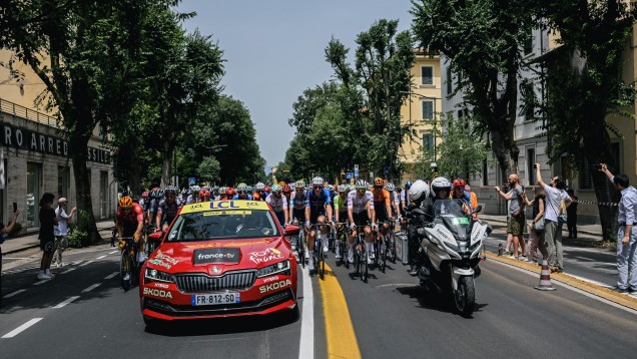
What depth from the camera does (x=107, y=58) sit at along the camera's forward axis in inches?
821

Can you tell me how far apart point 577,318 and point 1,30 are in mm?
11195

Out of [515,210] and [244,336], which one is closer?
[244,336]

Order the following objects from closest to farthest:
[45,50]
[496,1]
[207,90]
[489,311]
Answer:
[489,311], [45,50], [496,1], [207,90]

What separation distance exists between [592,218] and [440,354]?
24603 millimetres

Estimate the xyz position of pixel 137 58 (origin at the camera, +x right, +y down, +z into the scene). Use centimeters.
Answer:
(-683, -456, 2234)

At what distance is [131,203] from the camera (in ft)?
37.6

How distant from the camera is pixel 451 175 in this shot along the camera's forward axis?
3972cm

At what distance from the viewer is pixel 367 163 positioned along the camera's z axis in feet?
157

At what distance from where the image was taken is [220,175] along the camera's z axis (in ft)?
254

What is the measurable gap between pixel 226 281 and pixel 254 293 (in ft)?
1.12

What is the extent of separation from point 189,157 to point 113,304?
65.7m

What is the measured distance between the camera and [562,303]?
8289 millimetres

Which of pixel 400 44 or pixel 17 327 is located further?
pixel 400 44

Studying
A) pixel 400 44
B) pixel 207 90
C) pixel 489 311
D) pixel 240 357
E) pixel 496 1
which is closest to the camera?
pixel 240 357

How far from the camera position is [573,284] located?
32.5 feet

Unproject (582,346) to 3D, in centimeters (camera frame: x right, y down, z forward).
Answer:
(265, 168, 595)

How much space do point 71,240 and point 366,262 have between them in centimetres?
1554

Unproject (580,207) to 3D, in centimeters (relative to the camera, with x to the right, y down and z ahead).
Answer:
(1294, 136, 2922)

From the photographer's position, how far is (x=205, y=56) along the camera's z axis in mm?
35375

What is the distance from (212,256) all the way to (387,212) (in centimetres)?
613

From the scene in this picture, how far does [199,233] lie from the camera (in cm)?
803

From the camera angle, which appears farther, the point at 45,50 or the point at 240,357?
the point at 45,50
